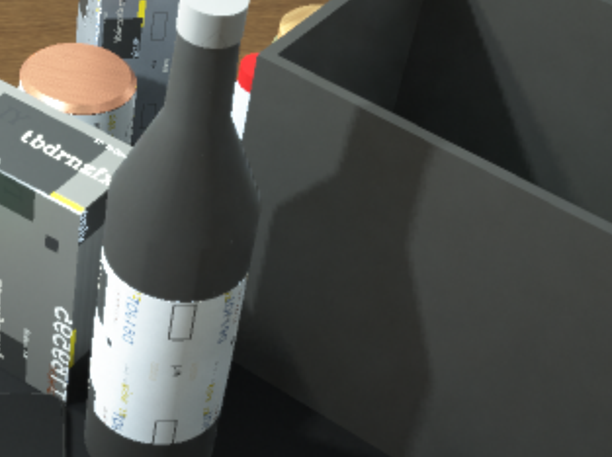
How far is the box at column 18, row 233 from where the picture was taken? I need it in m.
0.738
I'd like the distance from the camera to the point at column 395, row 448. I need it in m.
0.813
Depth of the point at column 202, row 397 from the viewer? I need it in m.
0.730
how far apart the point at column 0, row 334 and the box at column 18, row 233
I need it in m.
0.087
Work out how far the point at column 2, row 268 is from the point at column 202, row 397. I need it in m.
0.137
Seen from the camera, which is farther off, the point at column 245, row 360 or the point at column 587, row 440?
point at column 245, row 360
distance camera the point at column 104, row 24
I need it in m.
0.918
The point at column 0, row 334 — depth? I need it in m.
0.797
